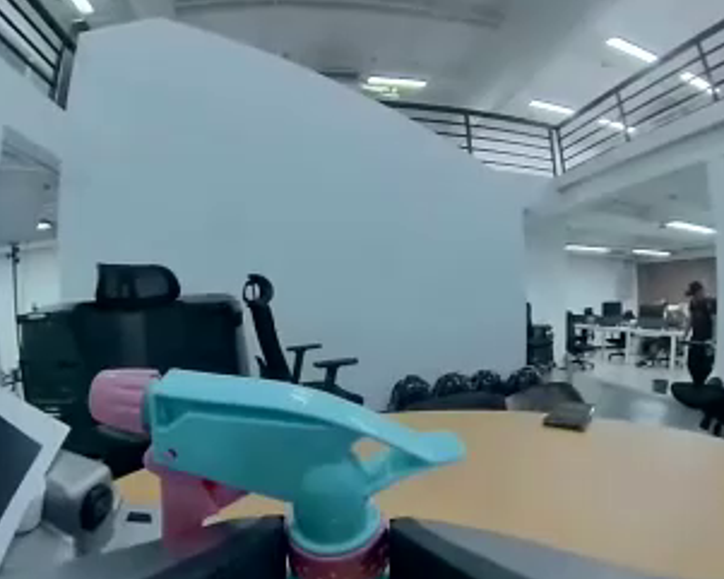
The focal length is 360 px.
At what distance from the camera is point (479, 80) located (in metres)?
4.864

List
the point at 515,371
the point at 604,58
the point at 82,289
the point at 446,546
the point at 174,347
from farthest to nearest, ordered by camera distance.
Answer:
1. the point at 604,58
2. the point at 515,371
3. the point at 82,289
4. the point at 174,347
5. the point at 446,546

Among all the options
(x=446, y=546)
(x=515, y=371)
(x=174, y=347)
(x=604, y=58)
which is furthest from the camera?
(x=604, y=58)

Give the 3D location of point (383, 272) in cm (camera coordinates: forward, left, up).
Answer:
(265.2, -15.8, 12.5)

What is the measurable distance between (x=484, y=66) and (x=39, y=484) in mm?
5891

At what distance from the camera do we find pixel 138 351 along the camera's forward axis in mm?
1219

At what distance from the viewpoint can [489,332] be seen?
2.858 m

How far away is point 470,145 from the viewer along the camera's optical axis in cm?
415.5

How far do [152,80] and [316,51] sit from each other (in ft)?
8.871

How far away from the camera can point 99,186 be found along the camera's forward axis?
7.619 feet

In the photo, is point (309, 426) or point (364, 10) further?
point (364, 10)

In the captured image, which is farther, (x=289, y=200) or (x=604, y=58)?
(x=604, y=58)

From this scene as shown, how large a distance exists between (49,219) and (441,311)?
339.8 centimetres

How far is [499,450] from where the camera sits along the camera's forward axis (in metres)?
0.490

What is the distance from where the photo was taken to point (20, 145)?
6.670ft

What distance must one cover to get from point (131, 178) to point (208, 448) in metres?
2.928

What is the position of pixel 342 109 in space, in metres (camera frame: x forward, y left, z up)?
(2.682, 0.132, 1.380)

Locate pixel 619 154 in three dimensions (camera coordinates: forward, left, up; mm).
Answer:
(3404, -2702, 1485)

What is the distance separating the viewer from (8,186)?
1.430 metres

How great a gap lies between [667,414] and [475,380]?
2077mm

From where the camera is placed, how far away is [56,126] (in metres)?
2.360

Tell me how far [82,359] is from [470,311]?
2.549 m

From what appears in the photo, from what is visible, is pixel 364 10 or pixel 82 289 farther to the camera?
pixel 364 10
